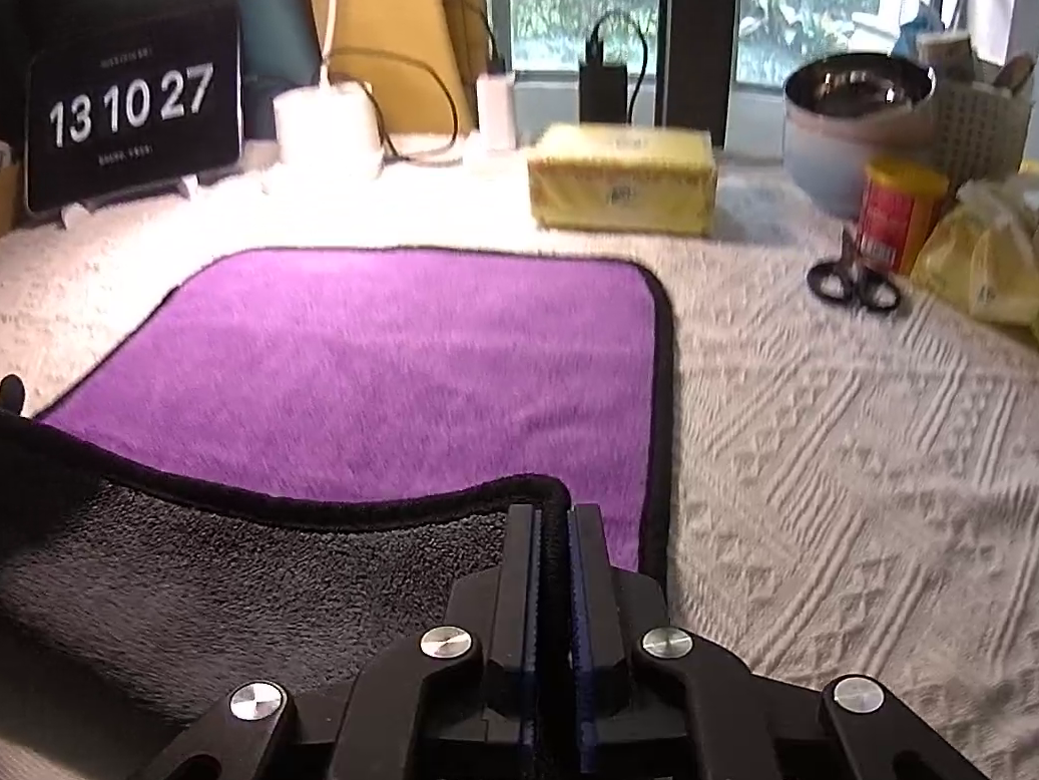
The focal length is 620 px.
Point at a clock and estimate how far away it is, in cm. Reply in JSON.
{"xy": [133, 110], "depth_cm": 45.8}
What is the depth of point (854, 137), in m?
0.356
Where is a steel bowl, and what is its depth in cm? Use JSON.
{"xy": [860, 90], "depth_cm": 39.2}
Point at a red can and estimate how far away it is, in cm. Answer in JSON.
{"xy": [895, 213], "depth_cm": 32.7}
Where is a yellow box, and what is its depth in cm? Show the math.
Location: (624, 192)
Edges: (527, 173), (716, 184)
Size in pixels = √((716 − 527)² + (184 − 173)²) = 189 px
True size ≈ 11.8 cm
Depth = focal length × true size ÷ size in pixels = 620 × 11.8 ÷ 189 = 38.7 cm
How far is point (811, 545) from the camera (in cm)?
19.2
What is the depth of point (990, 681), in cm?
13.7
